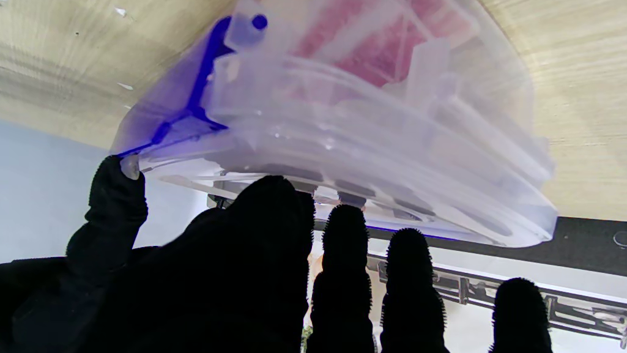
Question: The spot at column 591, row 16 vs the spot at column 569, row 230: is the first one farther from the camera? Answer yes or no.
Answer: No

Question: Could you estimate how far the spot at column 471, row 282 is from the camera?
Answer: The camera sees the spot at column 471, row 282 at a depth of 48.0 cm.

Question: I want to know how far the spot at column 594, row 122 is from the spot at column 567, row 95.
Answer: The actual distance between the spot at column 594, row 122 and the spot at column 567, row 95 is close to 3.8 cm.

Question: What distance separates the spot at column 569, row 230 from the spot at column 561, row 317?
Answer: distance from the spot at column 569, row 230 to the spot at column 561, row 317 is roughly 11.1 cm

